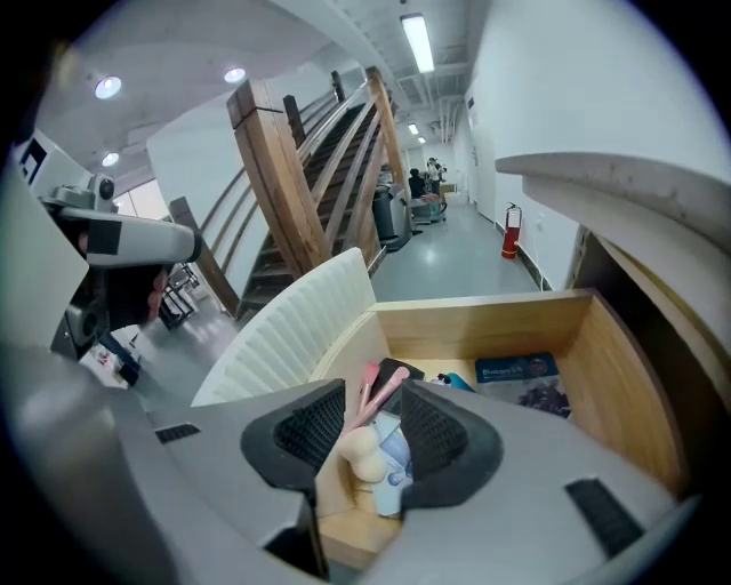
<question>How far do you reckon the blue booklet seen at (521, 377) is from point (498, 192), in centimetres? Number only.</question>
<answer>253.1</answer>
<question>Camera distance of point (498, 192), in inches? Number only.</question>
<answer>66.6</answer>
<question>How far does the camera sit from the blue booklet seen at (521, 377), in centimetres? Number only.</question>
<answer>16.4</answer>
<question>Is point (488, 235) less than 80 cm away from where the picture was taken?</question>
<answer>nope</answer>
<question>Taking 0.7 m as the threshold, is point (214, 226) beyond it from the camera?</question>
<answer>yep</answer>
